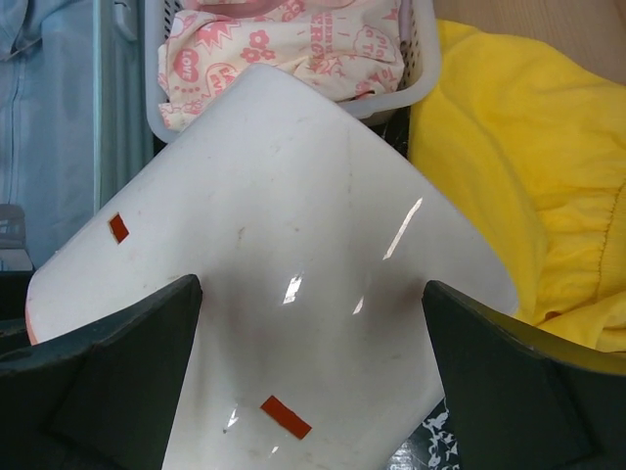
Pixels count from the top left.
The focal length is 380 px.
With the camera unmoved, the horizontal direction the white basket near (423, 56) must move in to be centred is left.
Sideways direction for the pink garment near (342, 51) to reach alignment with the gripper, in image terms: left.
